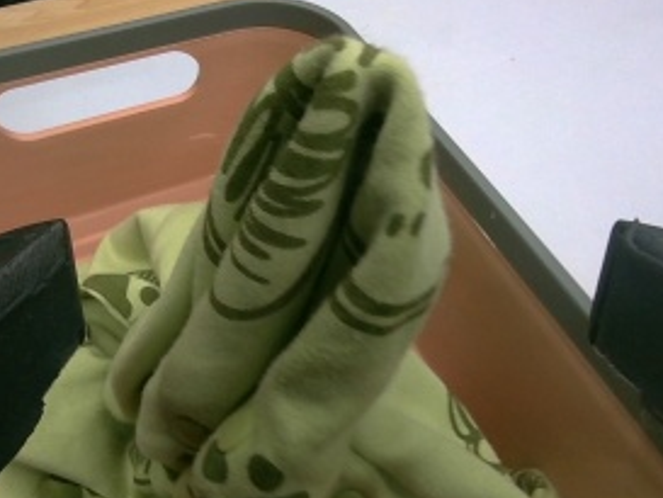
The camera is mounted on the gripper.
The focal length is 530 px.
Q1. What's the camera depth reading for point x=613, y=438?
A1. 14.2cm

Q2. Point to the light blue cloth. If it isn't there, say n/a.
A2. n/a

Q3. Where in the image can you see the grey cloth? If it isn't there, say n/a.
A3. n/a

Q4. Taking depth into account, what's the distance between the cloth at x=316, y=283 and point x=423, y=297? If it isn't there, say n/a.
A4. 1.7cm

